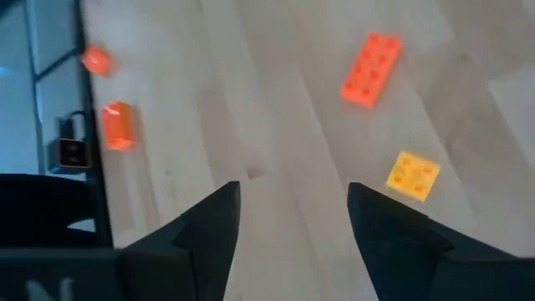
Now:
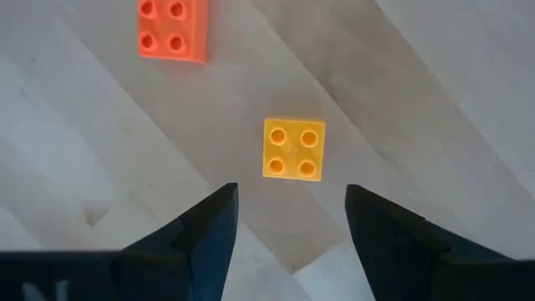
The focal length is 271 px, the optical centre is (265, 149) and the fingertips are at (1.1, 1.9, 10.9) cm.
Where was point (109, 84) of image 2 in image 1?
[307, 102]
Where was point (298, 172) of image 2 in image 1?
[412, 189]
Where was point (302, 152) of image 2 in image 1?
[419, 177]
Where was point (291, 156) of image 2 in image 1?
[410, 177]
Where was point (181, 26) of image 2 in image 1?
[372, 84]
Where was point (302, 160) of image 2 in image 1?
[417, 182]
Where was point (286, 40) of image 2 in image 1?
[429, 112]
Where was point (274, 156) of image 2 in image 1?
[399, 174]
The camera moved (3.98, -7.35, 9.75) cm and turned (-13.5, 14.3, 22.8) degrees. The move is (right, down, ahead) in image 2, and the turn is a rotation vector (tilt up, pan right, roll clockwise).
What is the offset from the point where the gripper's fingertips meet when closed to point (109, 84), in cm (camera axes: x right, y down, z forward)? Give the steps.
Same point in image 1: (307, 102)
Lens distortion: small
Corrected for the turn = (307, 102) rotated by (13.5, -14.3, -22.8) degrees = (204, 33)
Shift in x = 204 - 109 = 95 px
Pixels from centre = 204 - 265 = -61 px
Depth = (focal length × move right - pixels from centre × move ahead) / shift = (271 × 3.98 - (-61) × 9.75) / 95 = (1078.58 - (-594.75)) / 95 = 1673.33 / 95 = 17.6 cm
Right of the camera = (x - centre x) × depth / focal length = (109 - 265) × 17.6 / 271 = -10.1 cm
Down from the camera = (y - centre y) × depth / focal length = (84 - 149) × 17.6 / 271 = -4.2 cm
Offset = (right, down, depth) - fingertips = (-10.1, -4.2, 17.6) - (1.1, 1.9, 10.9) = (-11.2, -6.1, 6.7) cm
If I closed now, would that point be between the fingertips? no
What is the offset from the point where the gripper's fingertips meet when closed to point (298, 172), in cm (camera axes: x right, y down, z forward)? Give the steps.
Same point in image 1: (412, 189)
Lens distortion: small
Corrected for the turn = (412, 189) rotated by (13.5, -14.3, -22.8) degrees = (328, 83)
Shift in y = 83 - 172 = -89 px
Pixels from centre = 83 - 149 = -66 px
Depth = (focal length × move down - pixels from centre × move ahead) / shift = (271 × (-7.35) - (-66) × 9.75) / (-89) = (-1991.85 - (-643.5)) / (-89) = -1348.35 / (-89) = 15.1 cm
Right of the camera = (x - centre x) × depth / focal length = (298 - 265) × 15.1 / 271 = 1.8 cm
Down from the camera = (y - centre y) × depth / focal length = (172 - 149) × 15.1 / 271 = 1.3 cm
Offset = (right, down, depth) - fingertips = (1.8, 1.3, 15.1) - (1.1, 1.9, 10.9) = (0.7, -0.6, 4.2) cm
If I closed now, would that point be between the fingertips? no
